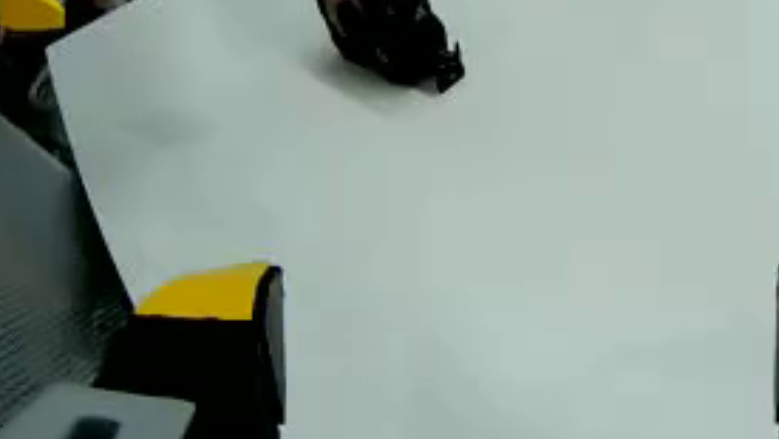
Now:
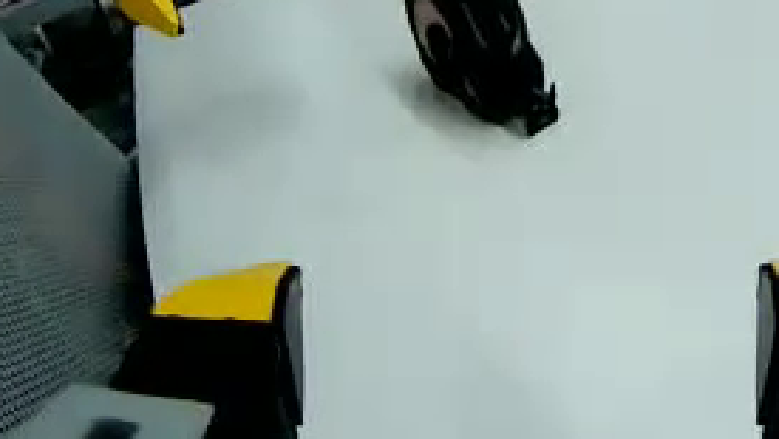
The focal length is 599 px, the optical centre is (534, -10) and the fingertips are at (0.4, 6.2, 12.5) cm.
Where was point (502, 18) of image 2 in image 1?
out of view
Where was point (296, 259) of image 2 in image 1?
[271, 257]
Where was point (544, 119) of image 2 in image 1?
[452, 76]
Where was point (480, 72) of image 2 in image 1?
[389, 40]
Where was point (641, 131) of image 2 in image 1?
[540, 80]
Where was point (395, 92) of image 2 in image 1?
[306, 68]
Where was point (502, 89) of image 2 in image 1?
[411, 54]
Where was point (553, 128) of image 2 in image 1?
[461, 84]
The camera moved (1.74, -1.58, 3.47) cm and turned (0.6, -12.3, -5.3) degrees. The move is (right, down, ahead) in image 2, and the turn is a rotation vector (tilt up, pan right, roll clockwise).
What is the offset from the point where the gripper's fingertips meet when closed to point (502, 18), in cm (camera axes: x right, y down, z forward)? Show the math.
In image 1: out of view, so can't triangulate
Depth ≈ 32.3 cm
Right of the camera = (x − centre x) × depth / focal length = (502 − 534) × 32.3 / 599 = -1.7 cm
Down from the camera = (y − centre y) × depth / focal length = (18 − (-10)) × 32.3 / 599 = 1.5 cm
From the fingertips = (right, down, depth) − fingertips = (-1.7, 1.5, 32.3) − (0.4, 6.2, 12.5) = (-2.1, -4.7, 19.8) cm
Is that point where the fingertips would close? no
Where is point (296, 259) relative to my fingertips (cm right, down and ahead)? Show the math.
In image 1: (271, 257)
Lens distortion: too large to triangulate
Depth ≈ 24.6 cm
Right of the camera ≈ -11.2 cm
Down from the camera ≈ 12.7 cm
From the fingertips = (right, down, depth) − fingertips = (-11.2, 12.7, 24.6) − (0.4, 6.2, 12.5) = (-11.6, 6.5, 12.1) cm
Is that point where the fingertips would close? no
